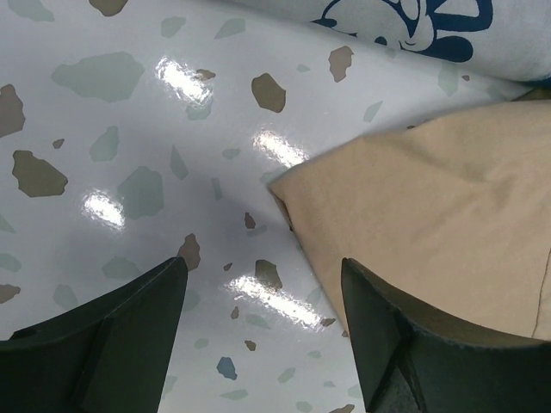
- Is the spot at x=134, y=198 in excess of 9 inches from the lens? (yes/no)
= no
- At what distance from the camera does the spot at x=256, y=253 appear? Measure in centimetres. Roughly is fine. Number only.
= 17
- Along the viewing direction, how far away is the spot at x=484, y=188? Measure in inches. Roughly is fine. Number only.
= 8
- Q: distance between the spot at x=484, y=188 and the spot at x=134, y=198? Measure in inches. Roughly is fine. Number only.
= 8
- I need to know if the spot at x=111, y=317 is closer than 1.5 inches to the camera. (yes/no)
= no
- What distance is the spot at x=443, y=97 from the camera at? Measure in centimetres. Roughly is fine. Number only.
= 18
